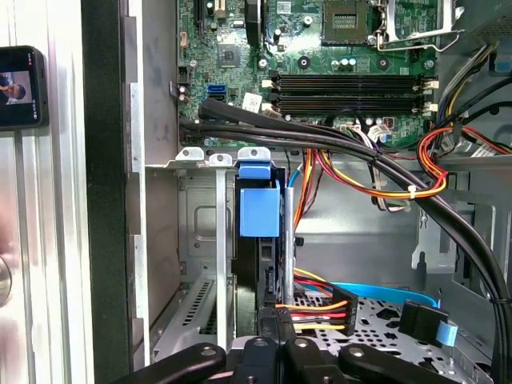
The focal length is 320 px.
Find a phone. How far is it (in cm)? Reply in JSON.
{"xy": [24, 94], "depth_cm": 31.3}
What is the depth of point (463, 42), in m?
0.282
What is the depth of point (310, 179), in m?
0.257
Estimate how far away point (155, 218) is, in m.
0.253
